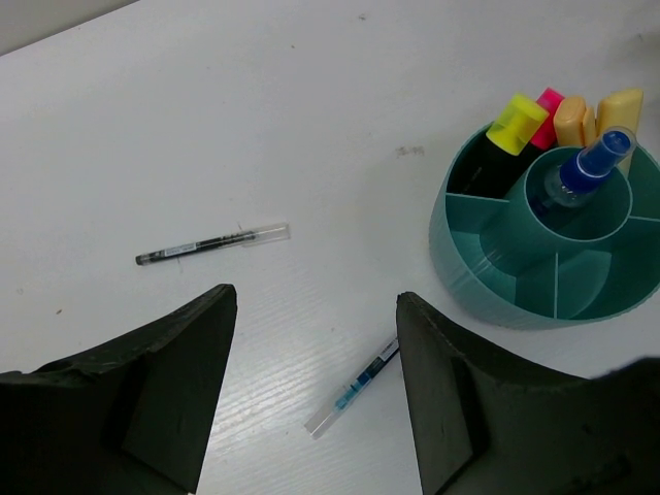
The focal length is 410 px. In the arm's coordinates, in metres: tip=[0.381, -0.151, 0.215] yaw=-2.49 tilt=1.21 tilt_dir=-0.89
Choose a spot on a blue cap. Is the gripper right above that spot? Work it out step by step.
Blue cap: pixel (588, 169)
Going straight down, the gripper lands at: (338, 347)
Offset right in the picture ≈ 0.145 m
Offset up in the picture ≈ 0.083 m
Picture right, in the arm's axes = (cos(yaw), sin(yaw)) = (cos(-2.49), sin(-2.49)) = (-0.795, -0.606)
Picture up, in the arm's axes = (-sin(yaw), cos(yaw)) = (0.606, -0.795)
Move = offset right × picture right + offset up × picture up = 0.145 × (-0.795, -0.606) + 0.083 × (0.606, -0.795) = (-0.065, -0.154) m
Goal = tip + move = (0.381, -0.151) + (-0.065, -0.154) = (0.316, -0.305) m
Distance to move = √((-0.065)² + (-0.154)²) = 0.167 m
Lined up (within 0.02 m)? 0.167 ≥ 0.02, so no
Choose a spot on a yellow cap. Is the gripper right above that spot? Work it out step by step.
Yellow cap: pixel (523, 116)
Going straight down, the gripper lands at: (338, 347)
Offset right in the picture ≈ 0.125 m
Offset up in the picture ≈ 0.136 m
Picture right, in the arm's axes = (cos(yaw), sin(yaw)) = (cos(-2.49), sin(-2.49)) = (-0.795, -0.606)
Picture up, in the arm's axes = (-sin(yaw), cos(yaw)) = (0.606, -0.795)
Move = offset right × picture right + offset up × picture up = 0.125 × (-0.795, -0.606) + 0.136 × (0.606, -0.795) = (-0.017, -0.184) m
Goal = tip + move = (0.381, -0.151) + (-0.017, -0.184) = (0.364, -0.335) m
Distance to move = √((-0.017)² + (-0.184)²) = 0.185 m
Lined up (within 0.02 m)? 0.185 ≥ 0.02, so no
